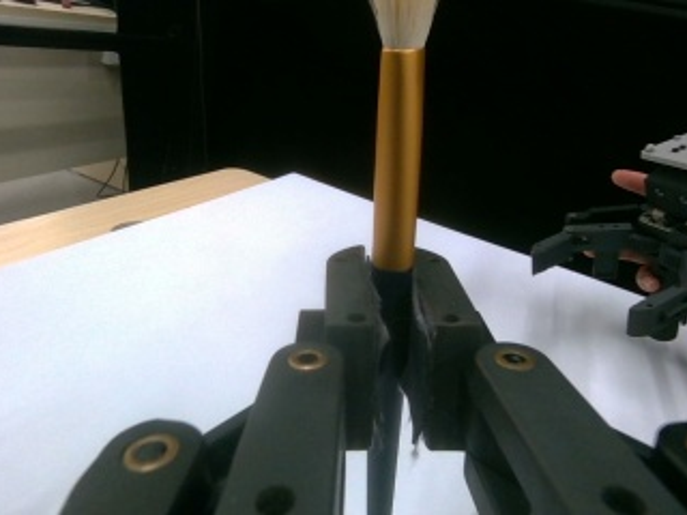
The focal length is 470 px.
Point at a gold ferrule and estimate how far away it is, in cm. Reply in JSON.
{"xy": [400, 99], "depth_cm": 8.2}
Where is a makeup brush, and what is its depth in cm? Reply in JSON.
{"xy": [398, 172], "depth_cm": 8.7}
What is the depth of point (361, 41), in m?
1.138
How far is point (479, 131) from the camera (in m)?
1.032
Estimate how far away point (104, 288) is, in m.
0.338
